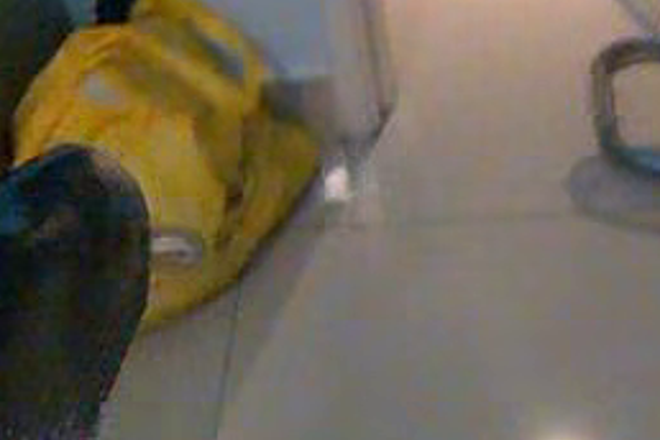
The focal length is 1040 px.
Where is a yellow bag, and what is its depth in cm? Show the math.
Location: (165, 129)
Edges: (77, 29), (255, 251)
Apparent size = √((255 − 77)² + (251 − 29)²) = 285 px
True size ≈ 26.9 cm
Distance = focal length × true size / apparent size = 1040 × 26.9 / 285 = 98.2 cm
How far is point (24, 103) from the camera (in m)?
0.965
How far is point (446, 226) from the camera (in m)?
1.080
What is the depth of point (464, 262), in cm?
104.0
